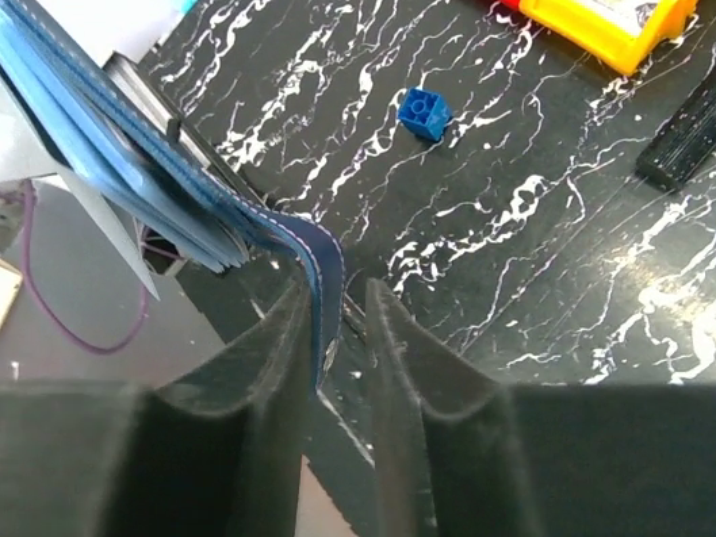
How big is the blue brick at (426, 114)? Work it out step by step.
Physical size ≈ 4.7 cm
Edges: (402, 104), (447, 123)
Size in the image = √((447 - 402)² + (123 - 104)²) = 49 px
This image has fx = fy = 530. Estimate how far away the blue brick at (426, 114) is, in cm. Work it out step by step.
Distance from the camera = focal length · physical size / size in the image = 530 · 4.7 / 49 = 50.8 cm
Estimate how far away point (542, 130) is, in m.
0.48
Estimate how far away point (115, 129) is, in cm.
12.0
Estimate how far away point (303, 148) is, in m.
0.59
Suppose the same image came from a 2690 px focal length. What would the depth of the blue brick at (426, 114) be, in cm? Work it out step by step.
Distance from the camera = focal length · physical size / size in the image = 2690 · 4.7 / 49 = 258.0 cm
